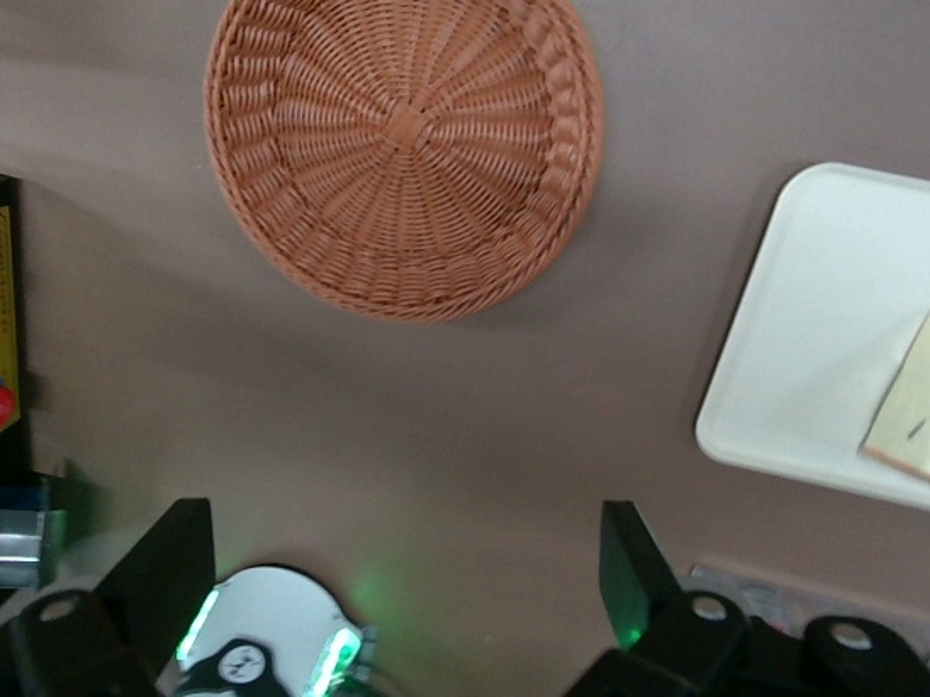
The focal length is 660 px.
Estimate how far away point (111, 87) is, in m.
0.552
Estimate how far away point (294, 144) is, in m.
0.532
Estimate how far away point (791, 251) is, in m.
0.512
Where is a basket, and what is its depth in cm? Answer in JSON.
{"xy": [406, 102], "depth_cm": 50.2}
